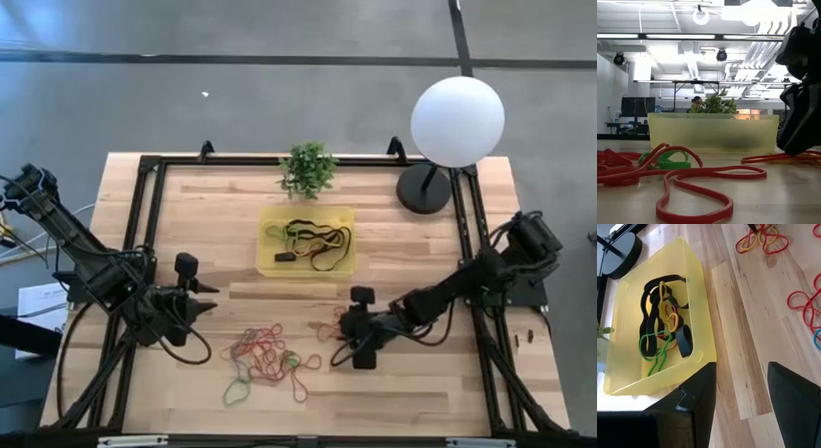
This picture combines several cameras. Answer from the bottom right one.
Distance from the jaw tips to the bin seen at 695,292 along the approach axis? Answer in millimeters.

232 mm

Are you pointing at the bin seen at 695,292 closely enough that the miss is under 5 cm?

No

